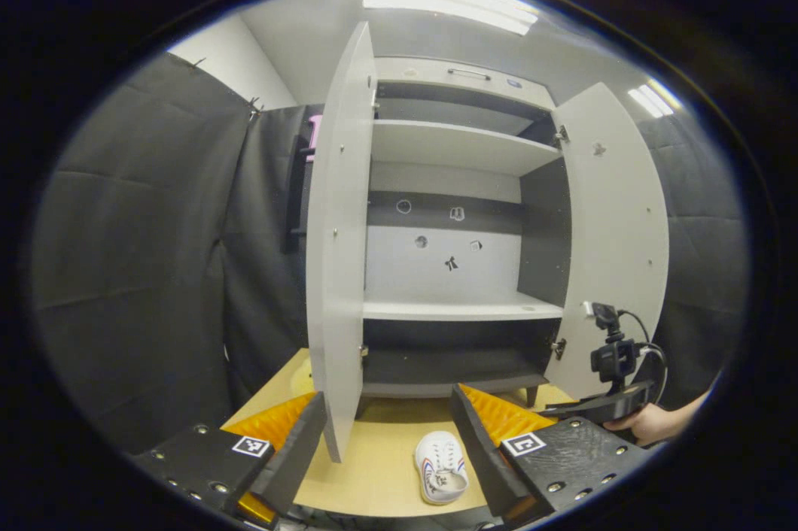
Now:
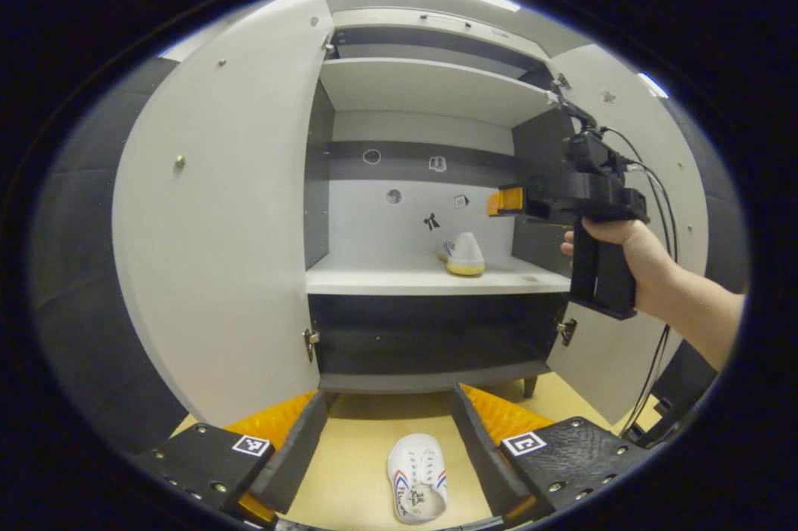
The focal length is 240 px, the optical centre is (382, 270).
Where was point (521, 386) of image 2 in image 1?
[523, 395]
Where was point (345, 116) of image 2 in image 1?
[382, 168]
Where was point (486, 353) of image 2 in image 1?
[494, 368]
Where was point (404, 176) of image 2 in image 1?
[430, 224]
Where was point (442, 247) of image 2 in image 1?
[460, 284]
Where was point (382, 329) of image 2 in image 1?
[409, 349]
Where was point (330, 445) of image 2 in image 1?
[364, 439]
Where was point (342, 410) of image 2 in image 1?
[376, 411]
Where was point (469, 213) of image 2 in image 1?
[482, 256]
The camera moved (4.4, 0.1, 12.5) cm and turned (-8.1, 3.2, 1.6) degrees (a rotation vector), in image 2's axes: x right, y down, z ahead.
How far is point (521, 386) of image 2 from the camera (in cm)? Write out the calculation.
Match in image 1: (523, 395)
Lens distortion: too large to triangulate
Depth by eye ≈ 44.7 cm
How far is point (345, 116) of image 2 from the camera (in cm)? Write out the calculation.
Match in image 1: (382, 168)
Lens distortion: too large to triangulate
Depth by eye ≈ 45.8 cm
